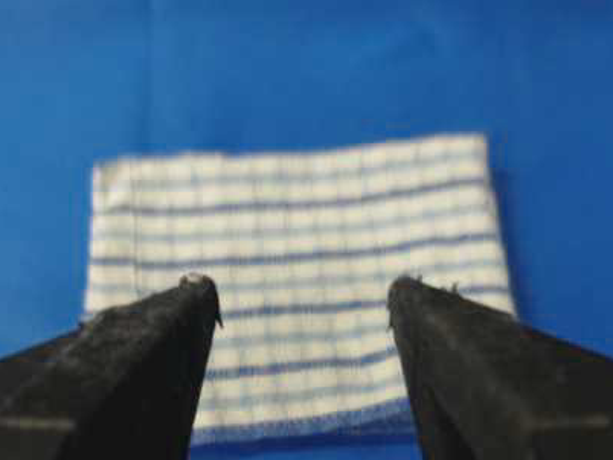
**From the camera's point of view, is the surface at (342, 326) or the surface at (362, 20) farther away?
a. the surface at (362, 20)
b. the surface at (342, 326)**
a.

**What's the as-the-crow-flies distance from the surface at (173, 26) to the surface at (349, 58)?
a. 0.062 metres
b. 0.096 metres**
b.

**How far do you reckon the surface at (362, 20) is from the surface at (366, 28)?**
0.006 metres

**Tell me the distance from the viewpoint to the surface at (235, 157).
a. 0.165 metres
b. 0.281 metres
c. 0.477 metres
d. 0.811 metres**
c.

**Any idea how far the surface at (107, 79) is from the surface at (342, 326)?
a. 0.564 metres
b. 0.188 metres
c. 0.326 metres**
b.

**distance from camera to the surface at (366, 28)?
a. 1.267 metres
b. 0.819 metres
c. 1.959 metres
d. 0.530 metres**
d.

